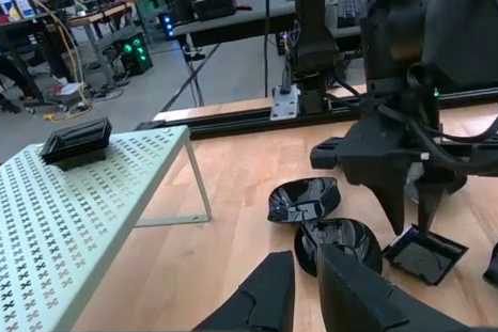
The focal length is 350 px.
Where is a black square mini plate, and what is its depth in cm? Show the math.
Pixel: (422, 254)
Edge pixels: (397, 239), (452, 268)
Size in the image = sqrt((452 - 397)^2 + (268 - 239)^2) = 62 px
Actual size ≈ 5.9 cm
Distance = focal length * actual size / size in the image = 350 * 5.9 / 62 = 33.3 cm
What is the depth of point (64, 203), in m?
0.30
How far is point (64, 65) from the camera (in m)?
3.98
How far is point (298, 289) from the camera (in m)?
0.35
